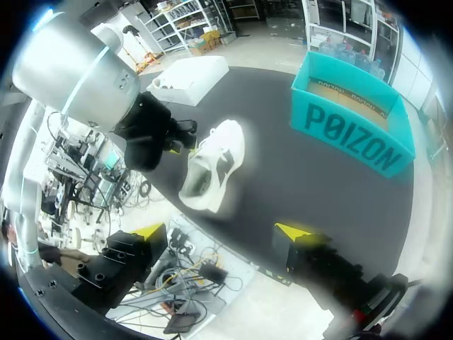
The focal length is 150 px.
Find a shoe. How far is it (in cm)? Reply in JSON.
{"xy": [219, 154], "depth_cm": 35.2}
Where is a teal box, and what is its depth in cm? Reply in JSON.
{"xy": [329, 123], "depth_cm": 29.9}
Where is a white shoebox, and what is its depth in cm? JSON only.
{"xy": [186, 81], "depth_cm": 58.6}
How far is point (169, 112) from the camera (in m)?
0.229
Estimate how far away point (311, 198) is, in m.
0.334
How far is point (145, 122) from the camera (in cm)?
18.4
